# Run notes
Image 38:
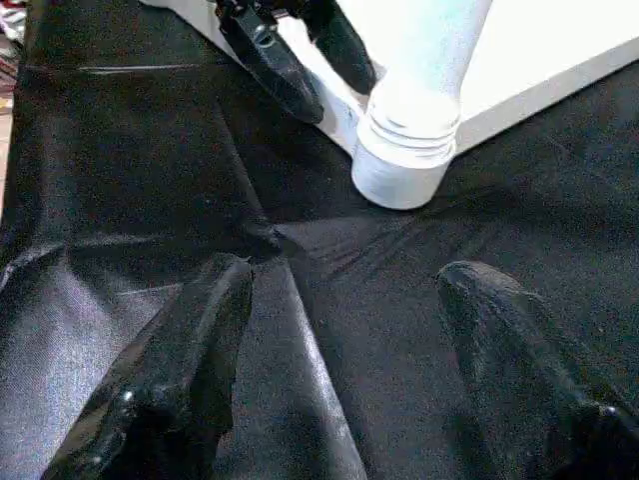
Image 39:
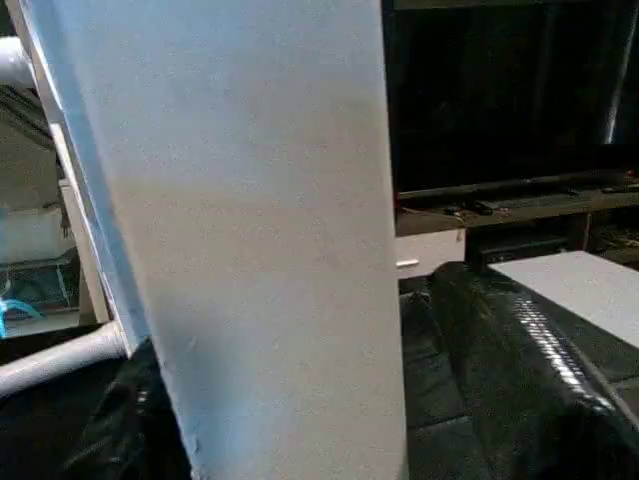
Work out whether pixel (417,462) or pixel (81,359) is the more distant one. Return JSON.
{"answer": "pixel (81,359)"}

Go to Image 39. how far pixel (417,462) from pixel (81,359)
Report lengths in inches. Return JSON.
{"answer_in": 16.5}

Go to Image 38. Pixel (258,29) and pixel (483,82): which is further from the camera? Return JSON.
{"answer": "pixel (483,82)"}

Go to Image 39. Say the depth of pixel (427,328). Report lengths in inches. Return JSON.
{"answer_in": 20.2}

